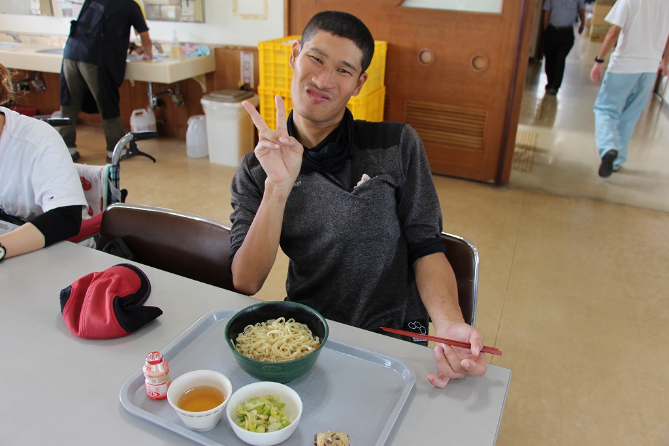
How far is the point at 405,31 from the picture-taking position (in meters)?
3.73

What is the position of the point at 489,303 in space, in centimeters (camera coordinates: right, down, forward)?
(75, 39, 251)

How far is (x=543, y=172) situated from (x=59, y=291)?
385 cm

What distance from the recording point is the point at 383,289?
1393 millimetres

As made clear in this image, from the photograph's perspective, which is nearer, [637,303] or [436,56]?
[637,303]

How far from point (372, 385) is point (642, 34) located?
3879mm

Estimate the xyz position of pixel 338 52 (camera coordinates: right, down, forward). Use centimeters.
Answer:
(1, -42, 129)

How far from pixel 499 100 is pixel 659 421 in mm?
2404

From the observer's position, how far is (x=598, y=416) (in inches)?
72.9

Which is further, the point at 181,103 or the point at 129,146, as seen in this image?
the point at 181,103

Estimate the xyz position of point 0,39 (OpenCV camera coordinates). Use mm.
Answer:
(-3107, -1707, 4828)

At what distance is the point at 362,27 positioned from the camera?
1317 mm

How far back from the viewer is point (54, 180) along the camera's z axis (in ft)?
4.96

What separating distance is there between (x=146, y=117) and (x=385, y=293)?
147 inches

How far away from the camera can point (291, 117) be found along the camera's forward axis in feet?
4.59

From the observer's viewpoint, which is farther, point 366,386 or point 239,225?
point 239,225

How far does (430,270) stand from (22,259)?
3.45 feet

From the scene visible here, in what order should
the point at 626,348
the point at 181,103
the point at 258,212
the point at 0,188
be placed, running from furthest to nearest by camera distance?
the point at 181,103
the point at 626,348
the point at 0,188
the point at 258,212

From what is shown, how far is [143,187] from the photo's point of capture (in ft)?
12.1

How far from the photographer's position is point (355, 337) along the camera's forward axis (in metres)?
1.10

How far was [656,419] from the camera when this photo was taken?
6.04ft

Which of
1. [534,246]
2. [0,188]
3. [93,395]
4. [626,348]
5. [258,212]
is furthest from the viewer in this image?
[534,246]

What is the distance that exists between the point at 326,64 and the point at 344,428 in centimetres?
85
